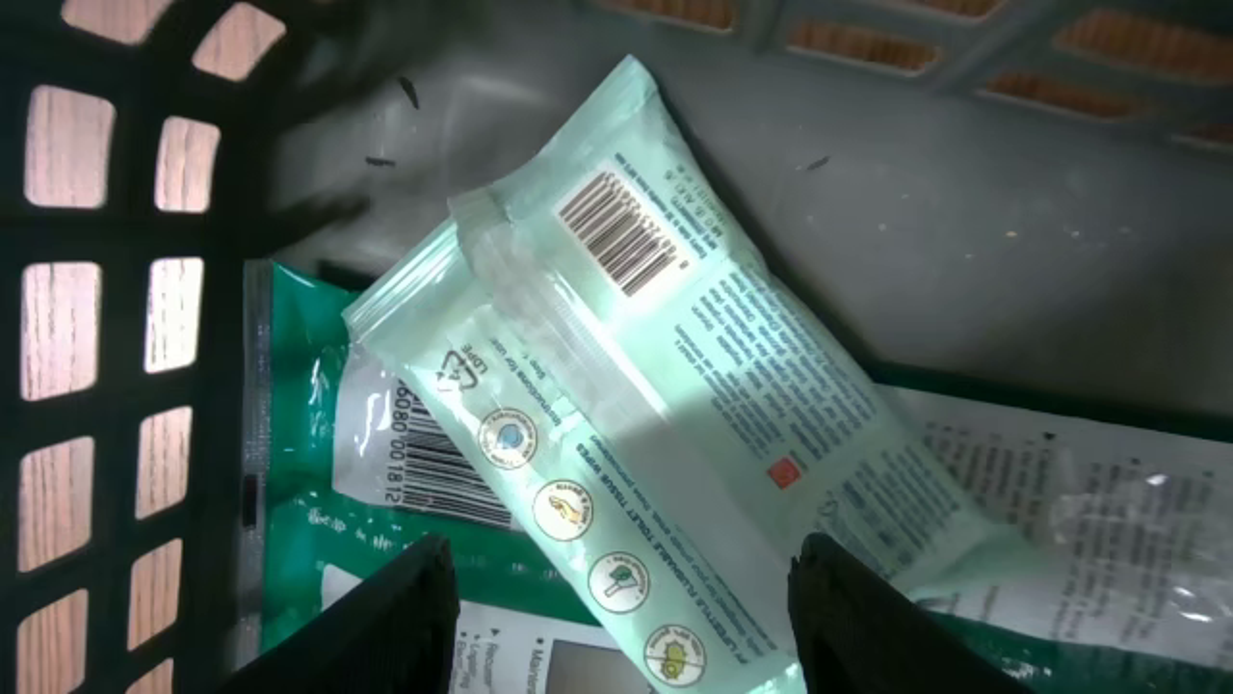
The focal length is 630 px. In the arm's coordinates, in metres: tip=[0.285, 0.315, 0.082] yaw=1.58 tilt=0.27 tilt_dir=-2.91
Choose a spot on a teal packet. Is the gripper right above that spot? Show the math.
Teal packet: pixel (679, 432)
Spot straight below the gripper: (627, 480)
Error right in the picture ≈ 0.010 m
Error up in the picture ≈ 0.011 m
Picture right, in the arm's axes = (cos(yaw), sin(yaw)) = (cos(1.58), sin(1.58)) = (-0.009, 1.000)
Picture up, in the arm's axes = (-sin(yaw), cos(yaw)) = (-1.000, -0.009)
Move = error right · picture right + error up · picture up = 0.010 · (-0.009, 1.000) + 0.011 · (-1.000, -0.009) = (-0.011, 0.010) m
Target = tip + move = (0.285, 0.315) + (-0.011, 0.010) = (0.274, 0.325) m
Length of the move = √((-0.011)² + 0.010²) = 0.015 m
Lined up (within 0.02 m)? 0.015 < 0.02, so yes
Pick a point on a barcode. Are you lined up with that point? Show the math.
Barcode: pixel (605, 214)
Spot straight below the gripper: (627, 480)
Error right in the picture ≈ -0.006 m
Error up in the picture ≈ 0.054 m
Picture right, in the arm's axes = (cos(yaw), sin(yaw)) = (cos(1.58), sin(1.58)) = (-0.009, 1.000)
Picture up, in the arm's axes = (-sin(yaw), cos(yaw)) = (-1.000, -0.009)
Move = error right · picture right + error up · picture up = -0.006 · (-0.009, 1.000) + 0.054 · (-1.000, -0.009) = (-0.054, -0.006) m
Target = tip + move = (0.285, 0.315) + (-0.054, -0.006) = (0.231, 0.309) m
Length of the move = √((-0.054)² + (-0.006)²) = 0.054 m
Lined up (within 0.02 m)? 0.054 ≥ 0.02, so no
